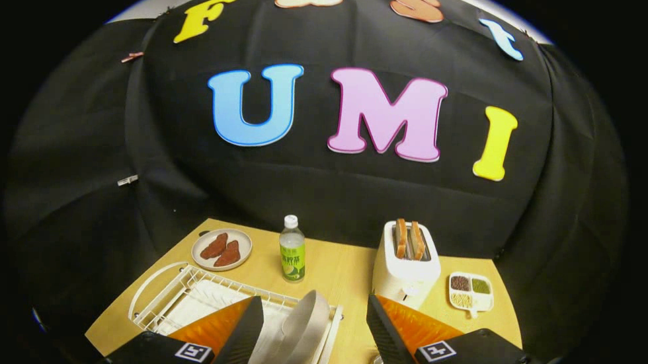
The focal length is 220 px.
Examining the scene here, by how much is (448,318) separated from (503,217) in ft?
1.924

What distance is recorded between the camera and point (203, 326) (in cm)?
8.0

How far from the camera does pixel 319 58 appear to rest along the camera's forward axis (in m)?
0.538

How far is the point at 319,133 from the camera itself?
0.623 meters

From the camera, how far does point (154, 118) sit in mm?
645

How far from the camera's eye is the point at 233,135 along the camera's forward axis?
25.53 inches

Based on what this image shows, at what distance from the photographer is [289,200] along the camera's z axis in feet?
2.353

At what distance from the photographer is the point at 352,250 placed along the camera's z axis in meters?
0.613

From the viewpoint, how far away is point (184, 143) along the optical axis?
0.679 meters

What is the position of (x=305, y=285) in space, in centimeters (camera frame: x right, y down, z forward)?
(-4.4, 28.8, 47.0)

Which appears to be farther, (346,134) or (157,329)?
(346,134)

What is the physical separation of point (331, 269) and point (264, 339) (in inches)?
11.05

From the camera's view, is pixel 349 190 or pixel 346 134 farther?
pixel 349 190

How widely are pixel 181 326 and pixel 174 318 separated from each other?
3.4 centimetres

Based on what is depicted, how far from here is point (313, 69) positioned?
1.811ft

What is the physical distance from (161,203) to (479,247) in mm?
1429

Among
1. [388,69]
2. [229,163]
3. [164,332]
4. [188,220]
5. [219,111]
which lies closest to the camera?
[164,332]

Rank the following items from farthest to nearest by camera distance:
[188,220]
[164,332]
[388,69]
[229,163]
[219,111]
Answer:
[188,220] > [229,163] > [219,111] > [388,69] > [164,332]

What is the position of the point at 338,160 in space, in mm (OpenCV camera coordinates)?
(43, -74, 649)

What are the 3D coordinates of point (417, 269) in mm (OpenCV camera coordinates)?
(178, 182, 346)

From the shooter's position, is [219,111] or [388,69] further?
[219,111]

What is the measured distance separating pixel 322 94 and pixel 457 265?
0.715 metres

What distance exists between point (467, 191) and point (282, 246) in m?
0.640
